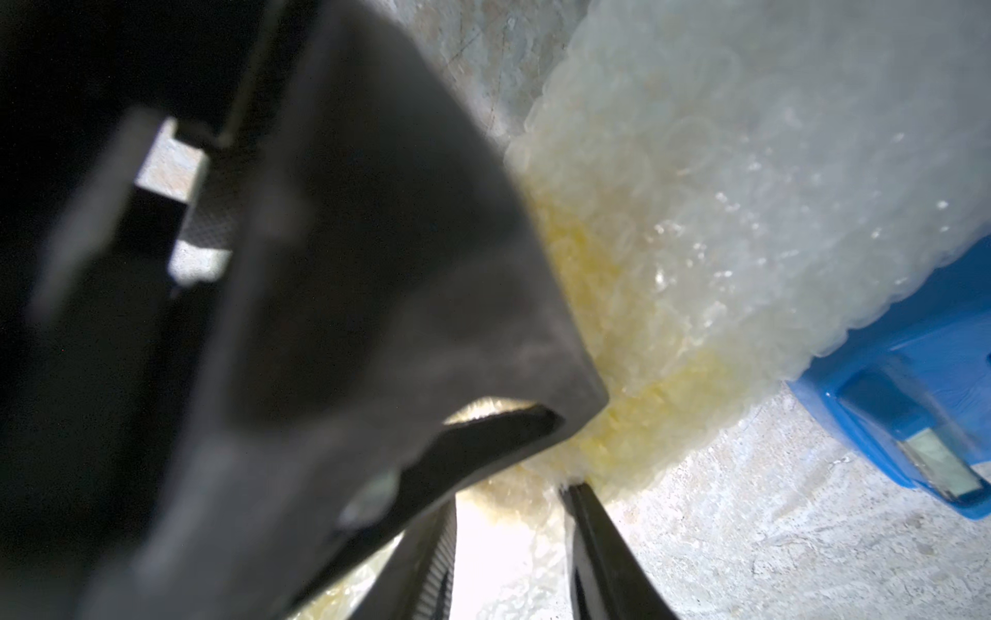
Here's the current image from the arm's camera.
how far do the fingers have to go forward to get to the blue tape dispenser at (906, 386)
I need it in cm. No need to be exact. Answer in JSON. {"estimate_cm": 2}
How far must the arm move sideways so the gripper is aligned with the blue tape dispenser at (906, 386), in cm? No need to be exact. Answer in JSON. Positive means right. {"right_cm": 12}
